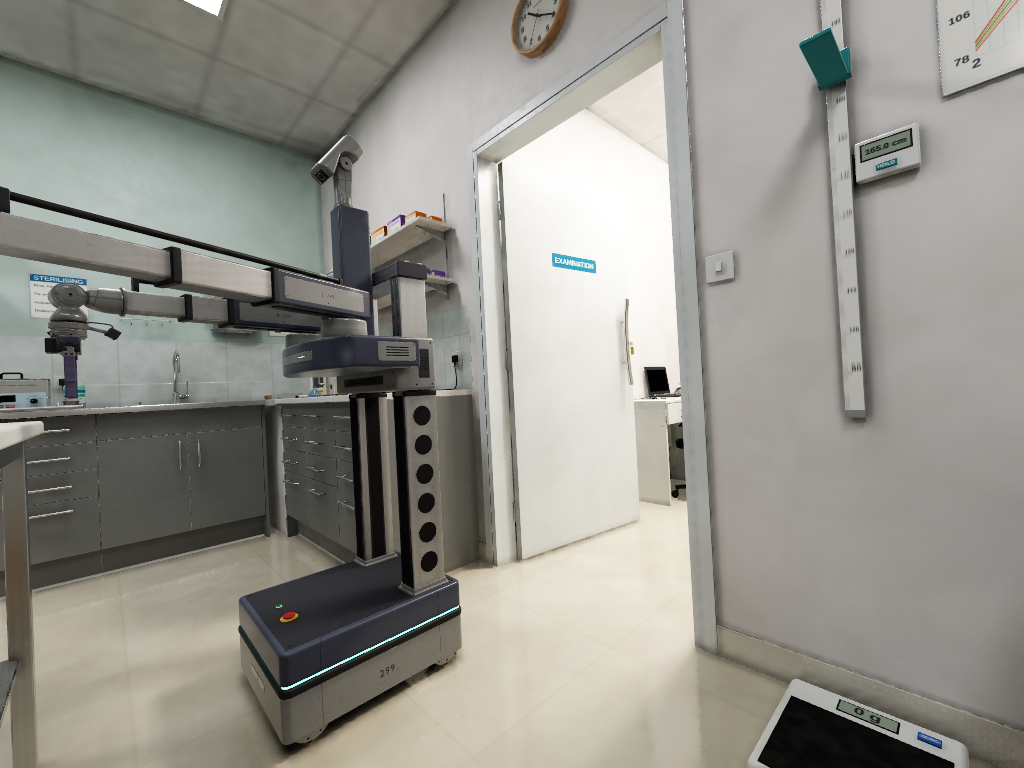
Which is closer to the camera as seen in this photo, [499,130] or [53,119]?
[499,130]

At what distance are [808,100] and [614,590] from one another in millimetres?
1854

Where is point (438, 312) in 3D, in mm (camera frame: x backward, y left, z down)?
(-2514, 429, -417)

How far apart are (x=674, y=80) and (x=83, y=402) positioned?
3.500 metres

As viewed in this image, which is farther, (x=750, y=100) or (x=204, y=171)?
(x=204, y=171)

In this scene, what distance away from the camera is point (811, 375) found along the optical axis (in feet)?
3.943

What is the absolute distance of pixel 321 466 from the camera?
7.719 ft

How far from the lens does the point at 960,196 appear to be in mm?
985

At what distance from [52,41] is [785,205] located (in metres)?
3.872

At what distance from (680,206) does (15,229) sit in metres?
1.581

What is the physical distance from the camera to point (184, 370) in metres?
3.049

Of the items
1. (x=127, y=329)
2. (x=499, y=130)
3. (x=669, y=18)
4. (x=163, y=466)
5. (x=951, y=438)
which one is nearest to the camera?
(x=951, y=438)

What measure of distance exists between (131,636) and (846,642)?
248.5cm

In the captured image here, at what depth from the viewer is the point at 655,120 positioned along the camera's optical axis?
3.476 metres

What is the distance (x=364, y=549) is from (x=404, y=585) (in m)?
0.303

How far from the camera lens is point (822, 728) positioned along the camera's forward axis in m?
1.023

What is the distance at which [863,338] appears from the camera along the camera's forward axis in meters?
1.118

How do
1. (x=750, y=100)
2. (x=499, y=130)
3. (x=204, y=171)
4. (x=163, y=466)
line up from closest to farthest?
(x=750, y=100) < (x=499, y=130) < (x=163, y=466) < (x=204, y=171)

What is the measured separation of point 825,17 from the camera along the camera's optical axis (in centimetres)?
113.8

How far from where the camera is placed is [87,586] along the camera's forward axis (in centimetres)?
220.8

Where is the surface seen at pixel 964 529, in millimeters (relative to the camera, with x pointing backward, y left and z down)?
(-996, -1046, 336)

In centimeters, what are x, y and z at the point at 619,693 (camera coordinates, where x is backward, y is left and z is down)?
(-125.3, -31.3, 90.0)

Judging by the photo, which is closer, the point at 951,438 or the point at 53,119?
the point at 951,438
